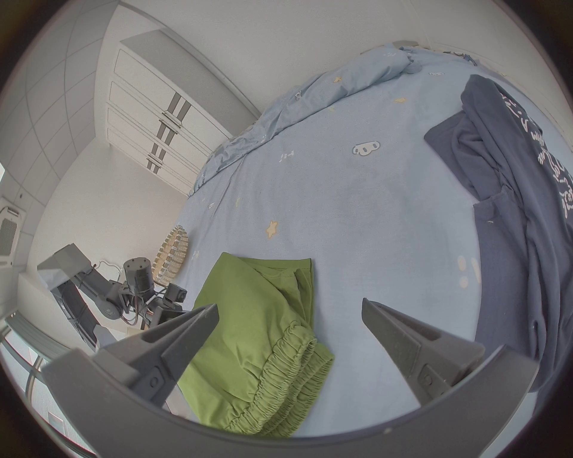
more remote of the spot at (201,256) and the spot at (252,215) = The spot at (201,256).
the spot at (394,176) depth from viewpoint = 19.0 cm.
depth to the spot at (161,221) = 212.5 cm.
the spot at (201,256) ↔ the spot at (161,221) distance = 246.7 cm.
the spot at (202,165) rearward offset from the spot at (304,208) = 132.7 cm.
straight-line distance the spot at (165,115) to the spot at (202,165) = 69.6 cm.
